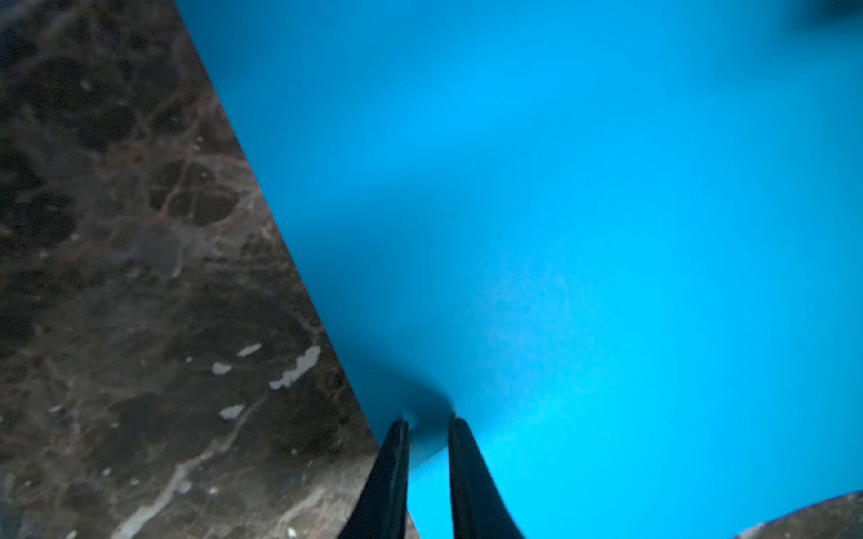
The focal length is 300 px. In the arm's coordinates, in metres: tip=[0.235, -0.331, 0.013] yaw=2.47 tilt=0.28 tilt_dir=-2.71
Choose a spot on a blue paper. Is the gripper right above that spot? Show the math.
Blue paper: pixel (564, 187)
Spot straight below the gripper: (424, 432)
Gap right in the picture: about 0.038 m
Gap up in the picture: about 0.071 m
Picture right, in the arm's axes = (cos(yaw), sin(yaw)) = (cos(2.47), sin(2.47)) = (-0.783, 0.622)
Picture up, in the arm's axes = (-sin(yaw), cos(yaw)) = (-0.622, -0.783)
Move = gap right * picture right + gap up * picture up = 0.038 * (-0.783, 0.622) + 0.071 * (-0.622, -0.783) = (-0.074, -0.032) m
Goal = tip + move = (0.235, -0.331) + (-0.074, -0.032) = (0.161, -0.363) m
Distance to move = sqrt((-0.074)^2 + (-0.032)^2) = 0.081 m
Lined up (within 0.02 m)? 0.081 >= 0.02, so no
